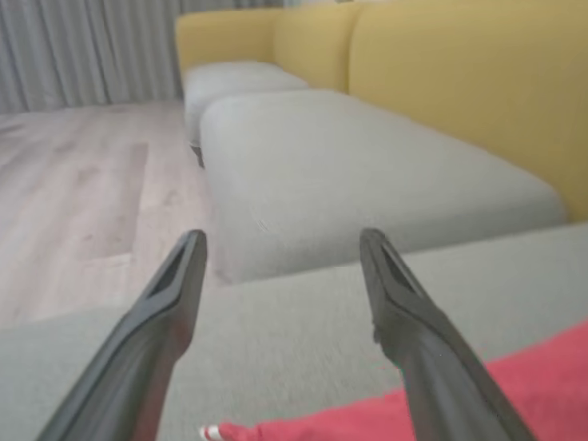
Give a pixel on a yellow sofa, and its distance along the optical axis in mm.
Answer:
(554, 77), 718 mm

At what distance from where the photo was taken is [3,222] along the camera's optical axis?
1.36 metres

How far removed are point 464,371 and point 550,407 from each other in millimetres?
223

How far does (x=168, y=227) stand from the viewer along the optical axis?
1.31 meters

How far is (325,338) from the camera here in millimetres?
328

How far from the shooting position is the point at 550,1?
0.74 meters

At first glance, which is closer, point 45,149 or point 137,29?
point 45,149

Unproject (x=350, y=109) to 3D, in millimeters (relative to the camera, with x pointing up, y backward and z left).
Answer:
(329, -1155, -166)

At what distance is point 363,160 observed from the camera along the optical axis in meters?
0.74

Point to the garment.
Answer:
(570, 388)

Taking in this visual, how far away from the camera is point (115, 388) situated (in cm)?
6.1

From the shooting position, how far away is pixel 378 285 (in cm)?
8.9

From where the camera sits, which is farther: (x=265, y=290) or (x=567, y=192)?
(x=567, y=192)

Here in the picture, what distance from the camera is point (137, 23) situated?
122.82 inches

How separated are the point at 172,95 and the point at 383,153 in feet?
10.21

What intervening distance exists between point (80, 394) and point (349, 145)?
79.6cm

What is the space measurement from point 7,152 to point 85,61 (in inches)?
53.96

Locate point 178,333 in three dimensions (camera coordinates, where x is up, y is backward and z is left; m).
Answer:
(-0.023, -0.079, 0.024)
